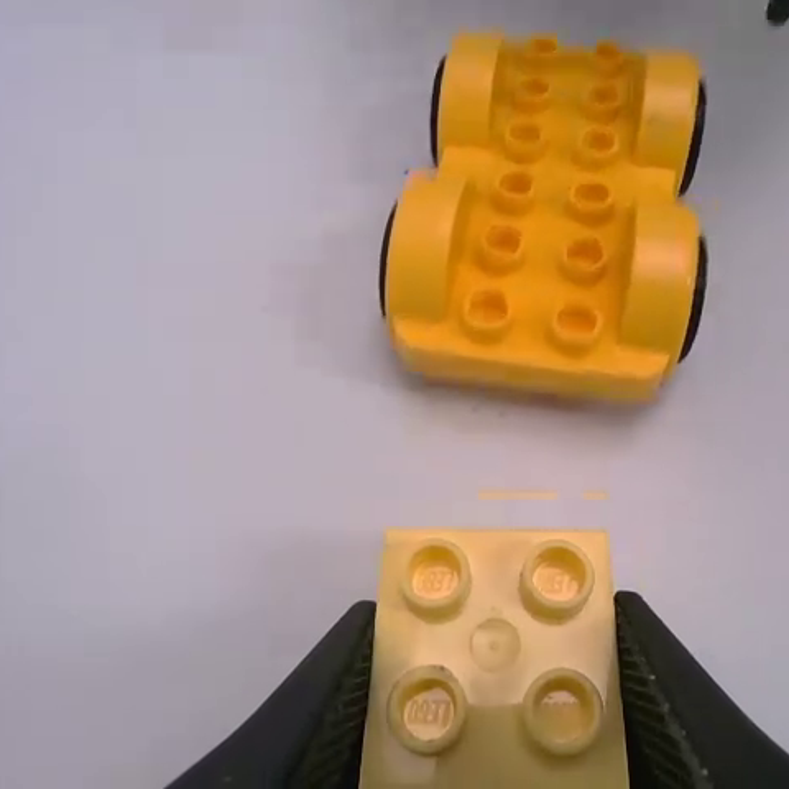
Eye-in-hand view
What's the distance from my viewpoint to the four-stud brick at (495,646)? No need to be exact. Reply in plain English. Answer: It's about 3 inches away.
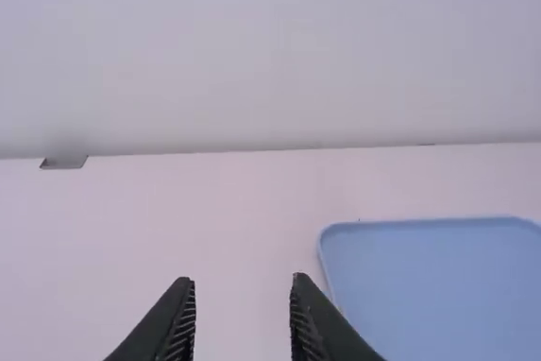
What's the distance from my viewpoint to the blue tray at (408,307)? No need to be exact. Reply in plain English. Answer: It's about 14 inches away.
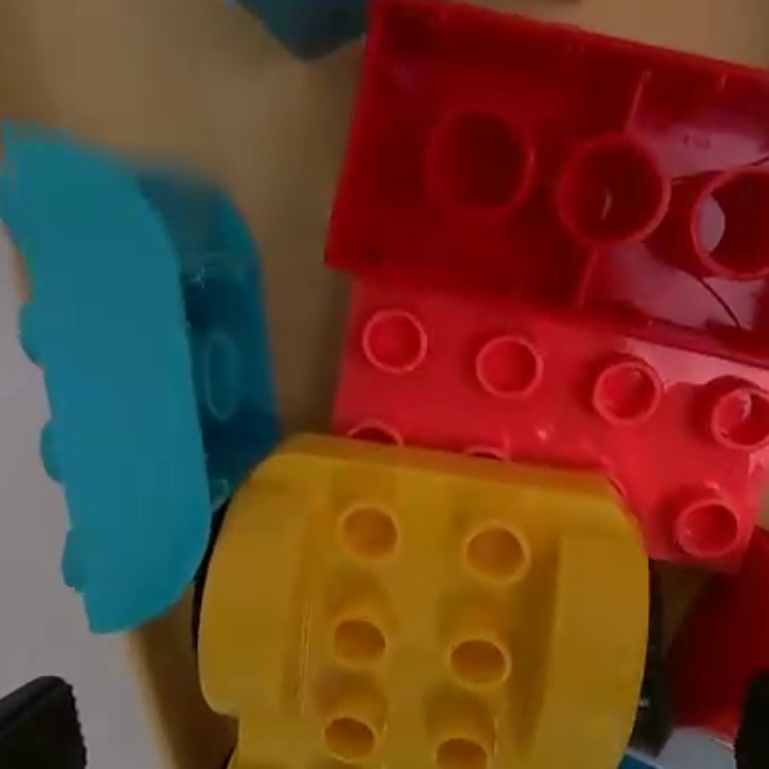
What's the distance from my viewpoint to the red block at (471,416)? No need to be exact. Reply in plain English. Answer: It's about 4 inches away.
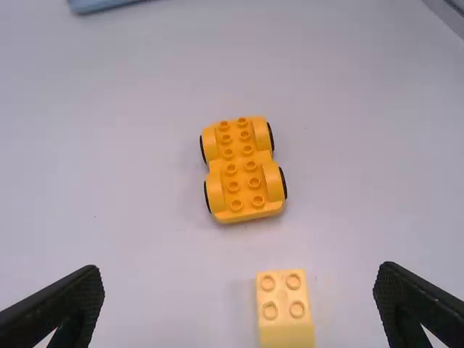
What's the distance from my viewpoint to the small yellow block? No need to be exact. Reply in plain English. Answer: It's about 7 inches away.
